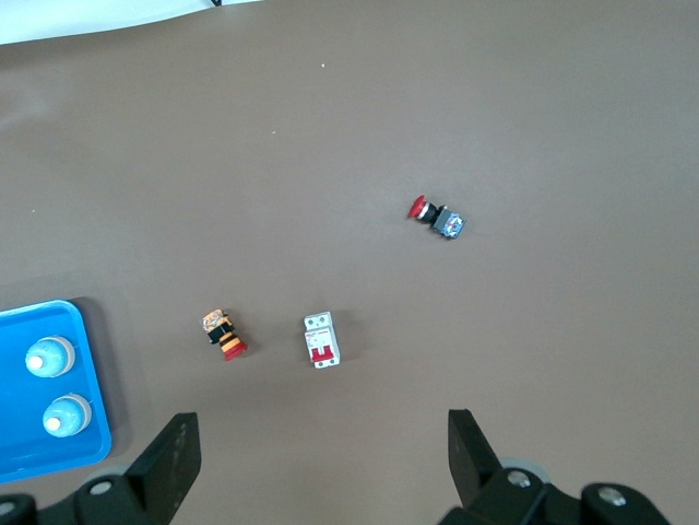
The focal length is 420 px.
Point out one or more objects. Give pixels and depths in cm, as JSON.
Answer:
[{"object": "tray", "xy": [96, 438], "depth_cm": 67.5}, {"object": "bells", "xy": [50, 356], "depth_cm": 64.0}]

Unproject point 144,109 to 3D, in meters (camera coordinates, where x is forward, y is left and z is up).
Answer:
(0.659, 0.326, 0.242)

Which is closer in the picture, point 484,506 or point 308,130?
point 484,506

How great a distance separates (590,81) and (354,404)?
2.026ft

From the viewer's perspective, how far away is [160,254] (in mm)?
668

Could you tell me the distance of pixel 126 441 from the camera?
2.238ft

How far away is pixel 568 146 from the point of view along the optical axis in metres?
0.644

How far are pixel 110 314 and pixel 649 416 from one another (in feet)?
2.853

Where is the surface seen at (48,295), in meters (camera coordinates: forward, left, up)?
(0.675, 0.489, -0.051)

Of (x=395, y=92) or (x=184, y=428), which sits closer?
(x=184, y=428)

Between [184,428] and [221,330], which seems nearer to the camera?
[184,428]

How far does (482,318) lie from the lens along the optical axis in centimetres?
65.9

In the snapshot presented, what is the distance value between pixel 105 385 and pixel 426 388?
0.517 metres

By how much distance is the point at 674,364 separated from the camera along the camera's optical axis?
65.4 cm

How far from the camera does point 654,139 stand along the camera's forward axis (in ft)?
2.100

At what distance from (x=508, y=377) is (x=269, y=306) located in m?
0.392

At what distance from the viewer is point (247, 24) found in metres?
0.650

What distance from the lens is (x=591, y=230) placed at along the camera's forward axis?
64.9 cm
